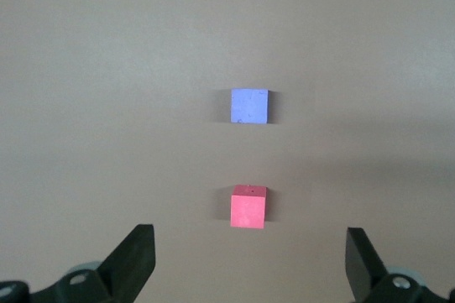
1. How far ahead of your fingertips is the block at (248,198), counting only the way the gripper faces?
About 40.4 centimeters along the axis.
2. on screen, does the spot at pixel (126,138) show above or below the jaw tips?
In the picture, the spot at pixel (126,138) is above the jaw tips.
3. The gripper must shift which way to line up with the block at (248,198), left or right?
Should be left.
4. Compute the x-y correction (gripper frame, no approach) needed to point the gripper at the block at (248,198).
Go 3.0 centimeters left and 10.8 centimeters down.
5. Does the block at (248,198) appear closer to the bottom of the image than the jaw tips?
No.
